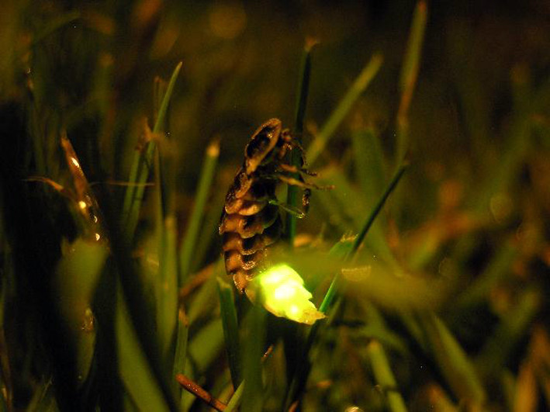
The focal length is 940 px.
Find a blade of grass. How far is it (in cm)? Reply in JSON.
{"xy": [332, 295], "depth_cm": 7.7}
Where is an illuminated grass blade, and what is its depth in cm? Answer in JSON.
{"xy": [299, 136], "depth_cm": 8.2}
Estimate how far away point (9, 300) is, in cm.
8.2
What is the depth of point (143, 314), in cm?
7.1
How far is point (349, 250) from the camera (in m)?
0.078
